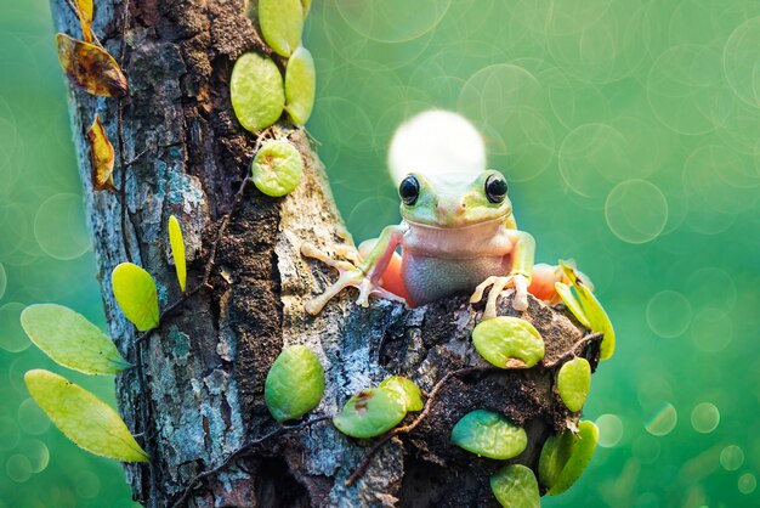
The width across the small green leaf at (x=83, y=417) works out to 1 centimetre.
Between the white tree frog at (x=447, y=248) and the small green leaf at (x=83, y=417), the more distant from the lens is the white tree frog.
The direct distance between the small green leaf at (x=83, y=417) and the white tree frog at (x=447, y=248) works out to 9 centimetres.
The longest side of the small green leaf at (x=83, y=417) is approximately 3 centimetres.
